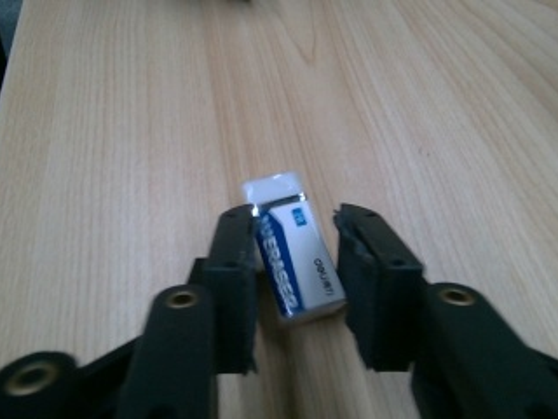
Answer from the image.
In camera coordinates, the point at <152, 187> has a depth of 12.3cm.
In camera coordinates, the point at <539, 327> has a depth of 10.5cm.
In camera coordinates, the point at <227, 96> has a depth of 14.6cm.
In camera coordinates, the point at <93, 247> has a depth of 11.1cm.
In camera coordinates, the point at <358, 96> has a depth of 14.8cm.
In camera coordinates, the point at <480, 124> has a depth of 14.2cm.
